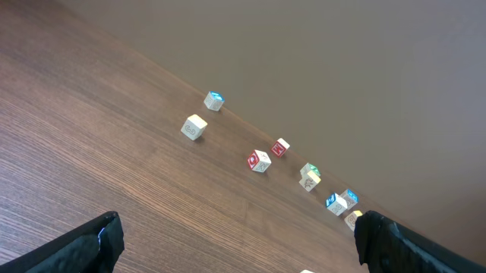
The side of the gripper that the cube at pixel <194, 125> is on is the left.
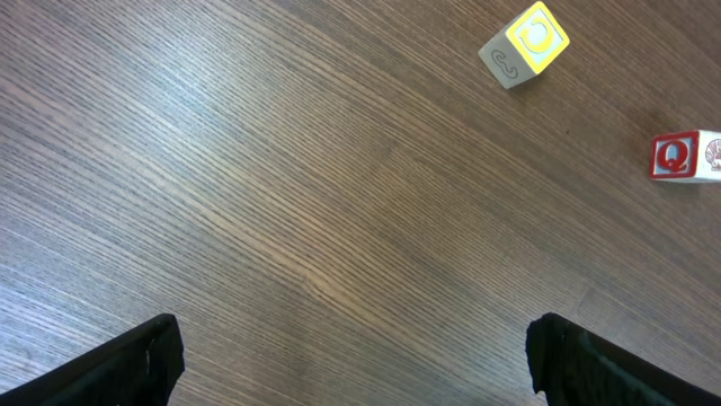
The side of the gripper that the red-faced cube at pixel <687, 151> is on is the right.
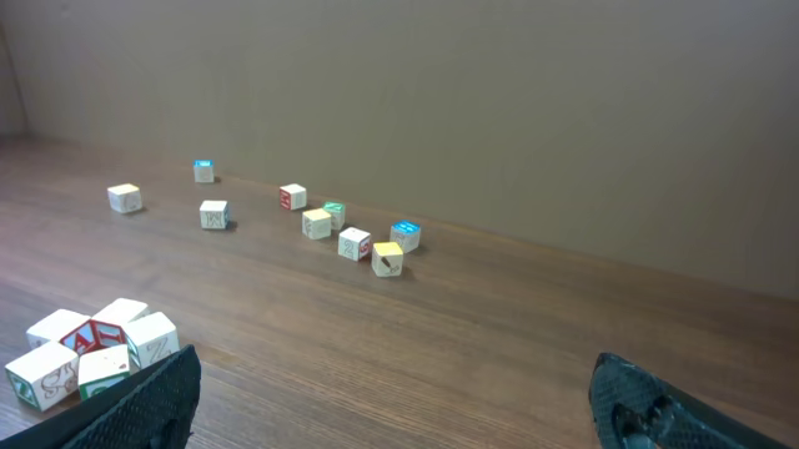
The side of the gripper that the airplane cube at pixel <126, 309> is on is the left.
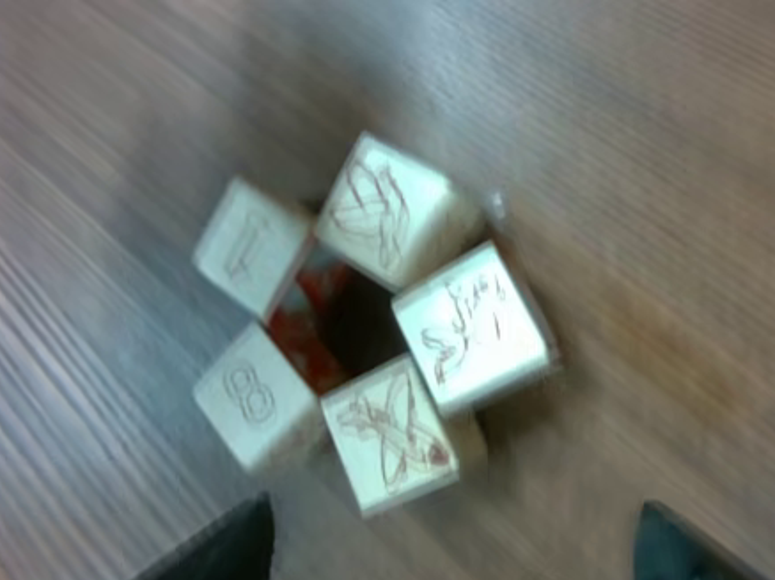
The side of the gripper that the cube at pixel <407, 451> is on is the left.
